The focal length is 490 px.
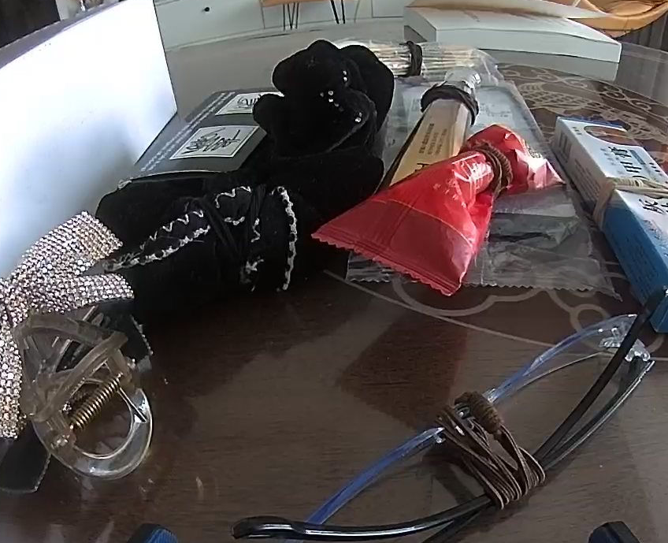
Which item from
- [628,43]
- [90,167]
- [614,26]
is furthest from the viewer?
[614,26]

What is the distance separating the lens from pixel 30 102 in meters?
0.172

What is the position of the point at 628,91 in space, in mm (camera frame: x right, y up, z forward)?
(239, 170, 342)

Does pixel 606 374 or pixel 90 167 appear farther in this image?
pixel 90 167

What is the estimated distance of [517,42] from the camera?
414mm

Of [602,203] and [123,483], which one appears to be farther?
[602,203]

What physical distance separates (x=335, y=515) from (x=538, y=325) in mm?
90

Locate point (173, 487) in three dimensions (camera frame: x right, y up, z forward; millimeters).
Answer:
(-45, -57, 119)

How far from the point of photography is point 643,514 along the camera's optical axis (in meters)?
0.096

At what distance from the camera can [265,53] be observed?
437 mm

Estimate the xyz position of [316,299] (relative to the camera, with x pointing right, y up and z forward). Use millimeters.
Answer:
(-6, -10, 168)

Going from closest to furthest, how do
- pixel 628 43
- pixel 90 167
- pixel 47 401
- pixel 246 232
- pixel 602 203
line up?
1. pixel 47 401
2. pixel 246 232
3. pixel 602 203
4. pixel 90 167
5. pixel 628 43

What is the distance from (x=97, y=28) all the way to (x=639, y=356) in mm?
293

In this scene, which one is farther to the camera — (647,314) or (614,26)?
(614,26)

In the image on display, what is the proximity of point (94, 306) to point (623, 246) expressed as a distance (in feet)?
0.556

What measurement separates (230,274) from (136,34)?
0.775 ft

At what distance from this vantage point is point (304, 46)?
1.478 ft

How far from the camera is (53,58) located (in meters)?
0.186

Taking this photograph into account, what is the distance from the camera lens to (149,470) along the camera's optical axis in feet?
0.404

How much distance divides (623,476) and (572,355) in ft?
0.144

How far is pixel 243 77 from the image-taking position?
379 mm

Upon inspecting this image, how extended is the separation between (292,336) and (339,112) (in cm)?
8.7

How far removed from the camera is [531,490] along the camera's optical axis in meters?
0.107
